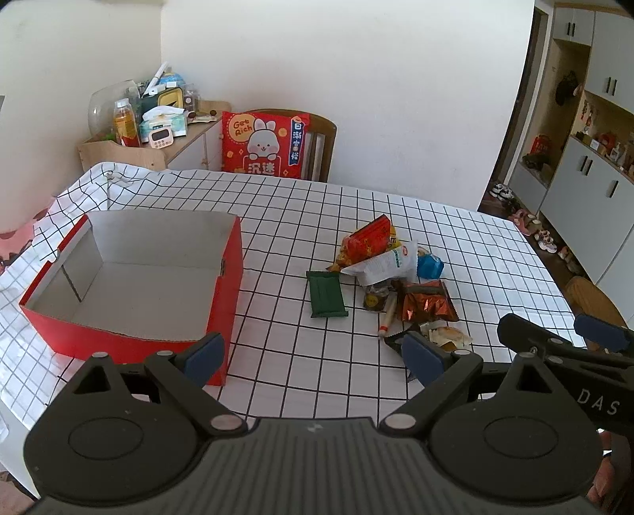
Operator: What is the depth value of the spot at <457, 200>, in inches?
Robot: 53.8 in
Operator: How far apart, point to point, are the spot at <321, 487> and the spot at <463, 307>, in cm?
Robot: 48.8 cm
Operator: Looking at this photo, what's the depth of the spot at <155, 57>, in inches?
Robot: 35.9 in
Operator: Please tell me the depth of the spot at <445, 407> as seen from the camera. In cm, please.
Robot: 6.5 cm
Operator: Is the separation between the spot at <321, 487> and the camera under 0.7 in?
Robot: No
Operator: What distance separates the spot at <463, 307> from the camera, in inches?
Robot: 17.9 in
